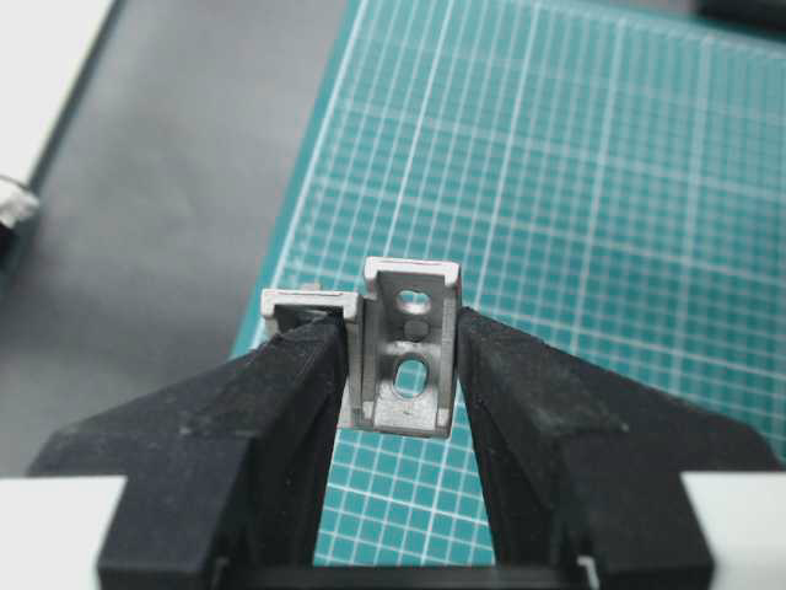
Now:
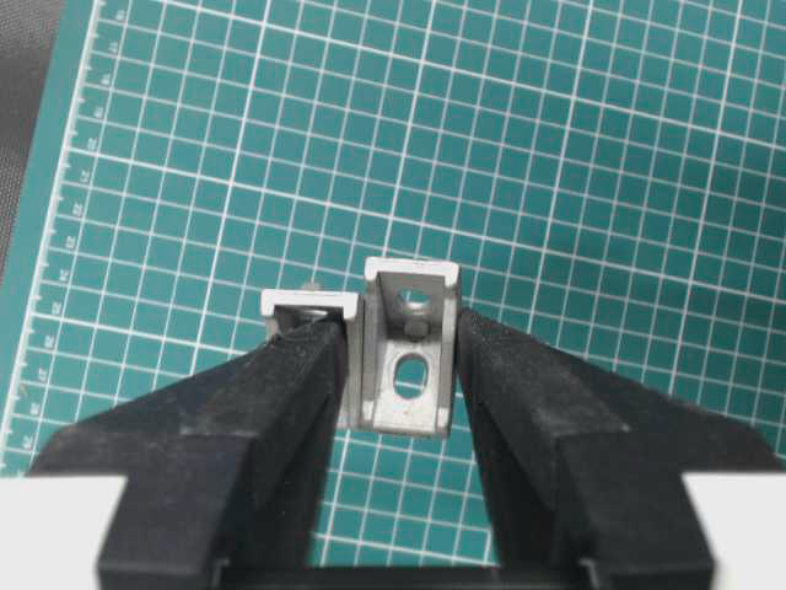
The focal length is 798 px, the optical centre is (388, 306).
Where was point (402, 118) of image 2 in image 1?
[481, 249]
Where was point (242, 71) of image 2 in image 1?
[383, 222]
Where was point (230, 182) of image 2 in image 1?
hidden
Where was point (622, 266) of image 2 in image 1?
[628, 340]
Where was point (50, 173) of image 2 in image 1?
[266, 277]
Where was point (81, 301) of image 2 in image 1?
hidden
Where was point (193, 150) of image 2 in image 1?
[352, 265]
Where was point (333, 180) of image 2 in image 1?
hidden
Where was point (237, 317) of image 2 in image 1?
hidden
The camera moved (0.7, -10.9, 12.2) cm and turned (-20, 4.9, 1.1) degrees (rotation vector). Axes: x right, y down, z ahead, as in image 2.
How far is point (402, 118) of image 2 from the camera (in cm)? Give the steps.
Same point in image 1: (481, 249)
Lens distortion: small
Corrected for the turn = (481, 249) rotated by (20, -4.9, -1.1) degrees = (413, -51)
Parallax in y = -51 - 118 = -169 px
Pixels from centre = -51 - 306 = -357 px
Depth = (focal length · move down - pixels from centre · move ahead) / parallax = (798 · (-10.9) - (-357) · 12.2) / (-169) = (-8698.2 - (-4355.4)) / (-169) = -4342.8 / (-169) = 25.7 cm
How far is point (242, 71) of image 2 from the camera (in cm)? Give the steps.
Same point in image 1: (383, 222)
Lens distortion: small
Corrected for the turn = (383, 222) rotated by (20, -4.9, -1.1) degrees = (305, -84)
Parallax in y = -84 - 71 = -155 px
Pixels from centre = -84 - 306 = -390 px
Depth = (focal length · move down - pixels from centre · move ahead) / parallax = (798 · (-10.9) - (-390) · 12.2) / (-155) = (-8698.2 - (-4758)) / (-155) = -3940.2 / (-155) = 25.4 cm
